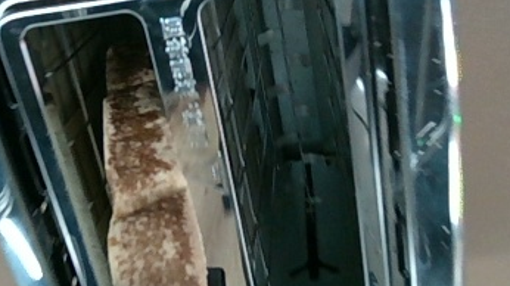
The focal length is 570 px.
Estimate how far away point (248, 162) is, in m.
0.203
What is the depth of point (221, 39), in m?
0.170
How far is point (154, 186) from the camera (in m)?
0.141
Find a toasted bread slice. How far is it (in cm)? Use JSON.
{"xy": [154, 211], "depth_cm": 13.5}
